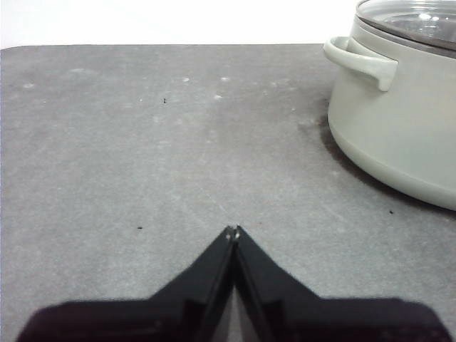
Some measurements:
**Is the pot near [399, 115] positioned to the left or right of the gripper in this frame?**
right

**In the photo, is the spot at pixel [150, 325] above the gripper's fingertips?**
no

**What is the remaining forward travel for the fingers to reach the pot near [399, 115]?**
approximately 14.8 cm

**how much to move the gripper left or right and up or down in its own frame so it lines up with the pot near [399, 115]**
right 13.4 cm / up 2.2 cm

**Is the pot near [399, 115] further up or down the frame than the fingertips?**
up

